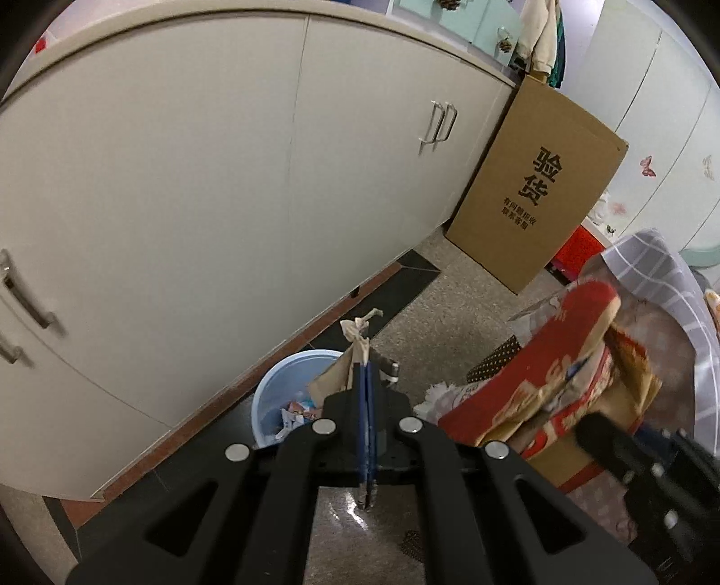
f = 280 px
Guess how far point x=184, y=123 is from the lens. Use a full sentence. The z-distance from the camera to point x=184, y=123 is 16.9 centimetres.
How far is point x=455, y=239 from where the picture was taken? Use a full sentence. Seen from the camera, point x=455, y=239 lies at a depth of 118.5 centimetres.
How much more distant from the viewpoint is point x=271, y=420 than point x=147, y=407? Use a full sentence. From the camera, point x=271, y=420 is more distant than point x=147, y=407 by 14.0 centimetres.
I want to know how far point x=528, y=393 is from the camera. Use a full sentence. Point x=528, y=393 is at a depth of 9.9 centimetres.
